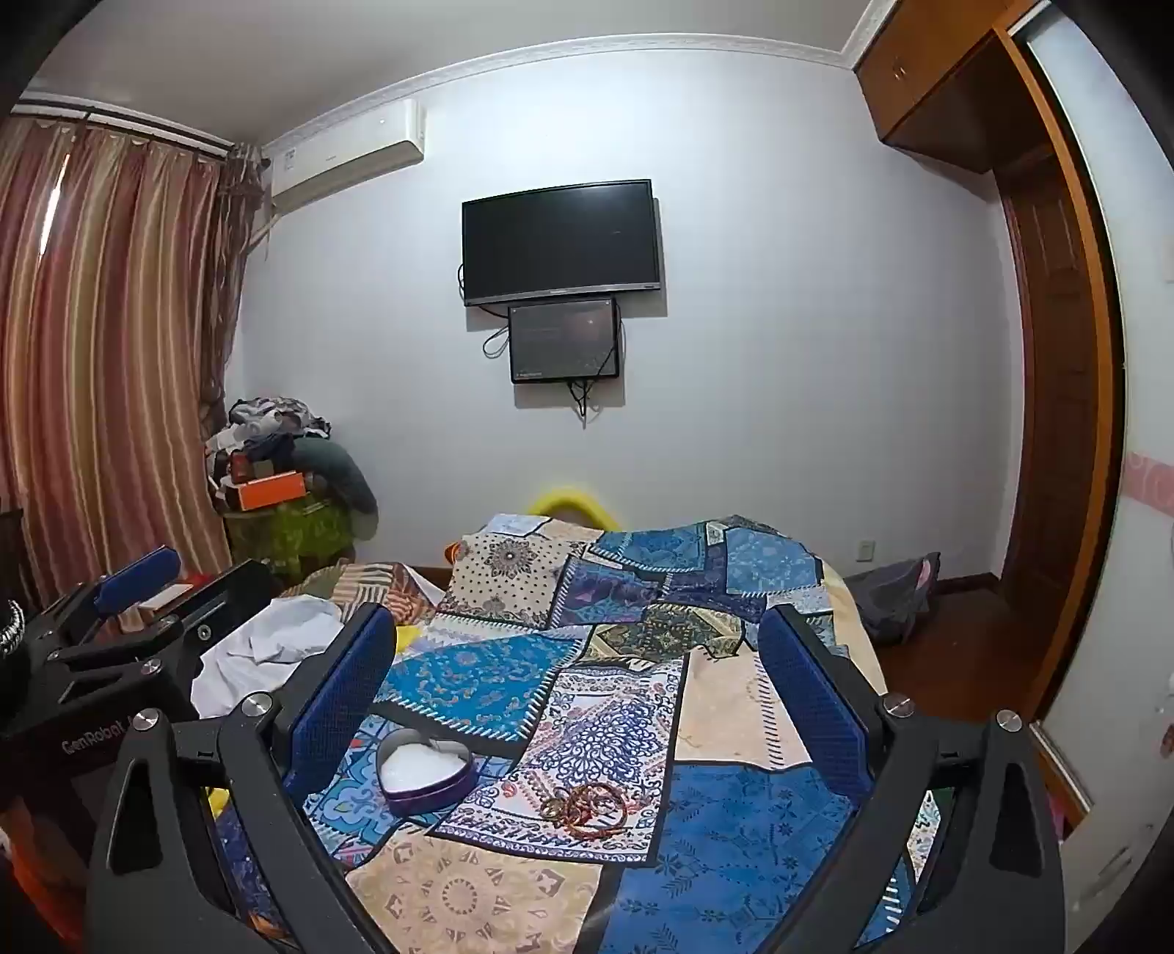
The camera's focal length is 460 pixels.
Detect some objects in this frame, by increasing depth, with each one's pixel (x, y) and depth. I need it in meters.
- grey plastic bag: [890, 599], 1.345 m
- white air conditioner: [387, 138], 1.395 m
- orange box: [276, 489], 1.460 m
- black wall-mounted television: [586, 238], 1.462 m
- clothes pile: [268, 436], 1.524 m
- small black monitor: [566, 340], 1.553 m
- yellow curved object: [559, 500], 1.754 m

